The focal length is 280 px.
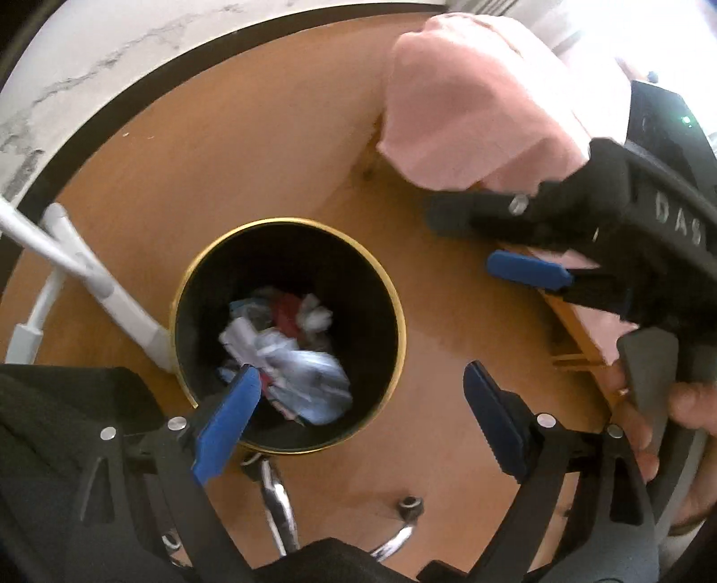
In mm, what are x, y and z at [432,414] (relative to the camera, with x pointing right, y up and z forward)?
(162, -266, 571)

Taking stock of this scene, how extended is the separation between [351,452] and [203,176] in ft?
2.306

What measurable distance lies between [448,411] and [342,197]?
564 millimetres

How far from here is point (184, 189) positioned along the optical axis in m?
0.514

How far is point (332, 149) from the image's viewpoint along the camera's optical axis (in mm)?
650

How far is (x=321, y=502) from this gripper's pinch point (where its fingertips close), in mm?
530

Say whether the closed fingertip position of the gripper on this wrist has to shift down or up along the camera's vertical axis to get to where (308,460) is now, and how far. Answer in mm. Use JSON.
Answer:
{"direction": "down", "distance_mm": 294}

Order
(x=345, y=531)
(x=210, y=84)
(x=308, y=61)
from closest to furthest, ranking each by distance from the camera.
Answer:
(x=345, y=531)
(x=210, y=84)
(x=308, y=61)

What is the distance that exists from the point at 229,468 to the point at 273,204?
57.2cm

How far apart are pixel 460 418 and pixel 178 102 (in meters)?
1.168

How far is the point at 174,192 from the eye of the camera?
1.655 ft

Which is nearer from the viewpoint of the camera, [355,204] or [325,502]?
[325,502]

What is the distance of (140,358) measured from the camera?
0.424m

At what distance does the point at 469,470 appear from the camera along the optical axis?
573 millimetres

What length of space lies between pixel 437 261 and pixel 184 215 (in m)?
0.602

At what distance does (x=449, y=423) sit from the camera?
0.580 meters

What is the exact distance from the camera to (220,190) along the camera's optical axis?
54.3cm

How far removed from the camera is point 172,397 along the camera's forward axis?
434mm

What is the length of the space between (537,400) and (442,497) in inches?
15.76

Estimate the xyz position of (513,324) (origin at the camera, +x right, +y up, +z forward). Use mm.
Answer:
(426, -76, 684)

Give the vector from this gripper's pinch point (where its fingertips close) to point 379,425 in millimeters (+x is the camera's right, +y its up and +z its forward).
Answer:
(40, -234, 401)

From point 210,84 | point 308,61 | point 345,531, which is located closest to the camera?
point 345,531

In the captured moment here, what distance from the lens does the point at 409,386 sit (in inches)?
22.07

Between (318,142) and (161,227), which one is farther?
(318,142)

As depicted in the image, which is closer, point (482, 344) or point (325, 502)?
point (325, 502)

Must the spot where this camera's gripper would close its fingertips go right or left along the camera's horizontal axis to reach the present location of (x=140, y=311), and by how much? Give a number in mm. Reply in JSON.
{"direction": "left", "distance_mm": 438}

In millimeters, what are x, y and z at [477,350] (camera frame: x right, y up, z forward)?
(290, -133, 630)
